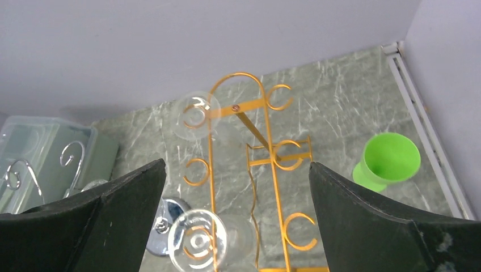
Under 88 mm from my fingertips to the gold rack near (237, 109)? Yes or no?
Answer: no
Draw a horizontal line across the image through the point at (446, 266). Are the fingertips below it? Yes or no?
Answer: no
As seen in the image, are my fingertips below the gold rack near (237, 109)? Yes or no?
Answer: yes
